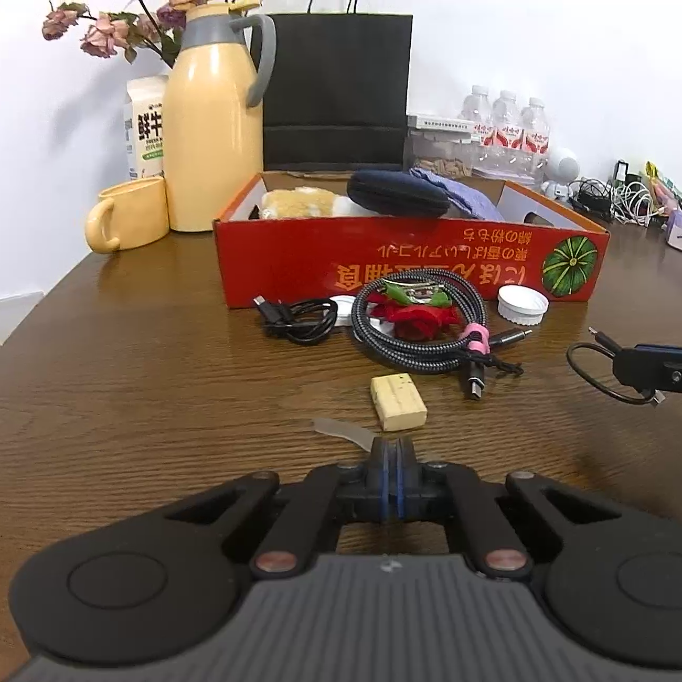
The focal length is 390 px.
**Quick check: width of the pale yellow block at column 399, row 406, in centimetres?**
2.3 cm

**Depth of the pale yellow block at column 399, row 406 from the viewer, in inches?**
7.6 in

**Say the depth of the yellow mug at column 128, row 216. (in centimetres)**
38.2 cm

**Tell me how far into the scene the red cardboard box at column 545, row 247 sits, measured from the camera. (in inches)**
11.7 in

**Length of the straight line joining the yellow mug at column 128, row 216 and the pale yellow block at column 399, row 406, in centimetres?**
42.5 cm

